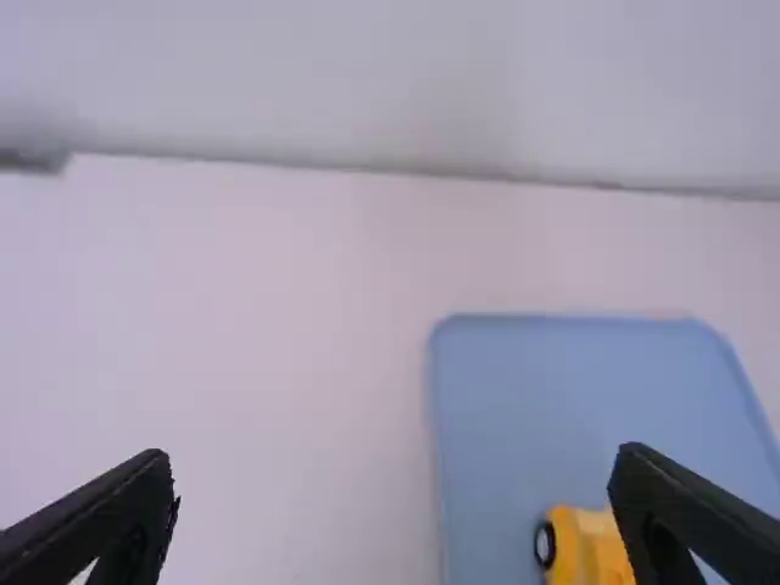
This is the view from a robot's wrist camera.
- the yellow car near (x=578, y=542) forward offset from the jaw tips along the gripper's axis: 12 centimetres
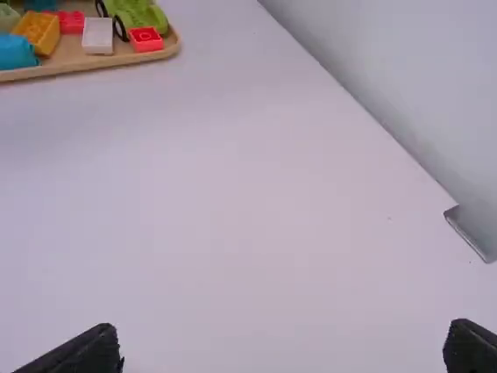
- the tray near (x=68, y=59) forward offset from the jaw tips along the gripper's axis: 36 centimetres
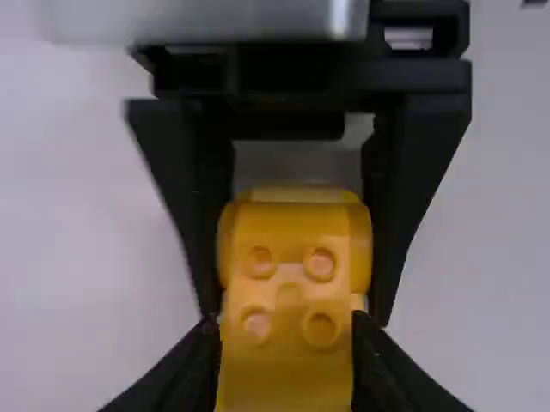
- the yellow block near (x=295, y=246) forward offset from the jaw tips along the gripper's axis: 1 centimetre
